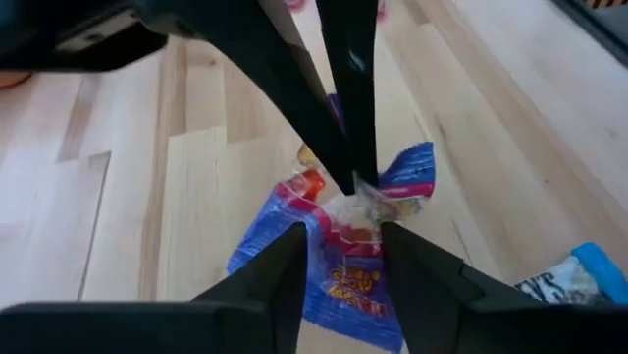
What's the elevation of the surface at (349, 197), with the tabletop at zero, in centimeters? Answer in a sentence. Its height is 7.0 centimeters.
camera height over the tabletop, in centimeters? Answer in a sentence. The camera is at 16.5 centimeters.
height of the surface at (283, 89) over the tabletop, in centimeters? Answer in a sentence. Its height is 10.3 centimeters.
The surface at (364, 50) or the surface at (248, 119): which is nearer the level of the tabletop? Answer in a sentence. It's the surface at (248, 119).
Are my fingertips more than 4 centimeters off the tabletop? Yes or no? yes
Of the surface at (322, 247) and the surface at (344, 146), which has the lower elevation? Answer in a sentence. The surface at (322, 247) is lower.
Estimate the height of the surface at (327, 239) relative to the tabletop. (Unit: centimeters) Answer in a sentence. It's 6.2 centimeters up.
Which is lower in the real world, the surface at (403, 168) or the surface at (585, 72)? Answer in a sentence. It's the surface at (585, 72).
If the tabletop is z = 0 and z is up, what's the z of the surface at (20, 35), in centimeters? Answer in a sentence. Its height is 12.5 centimeters.
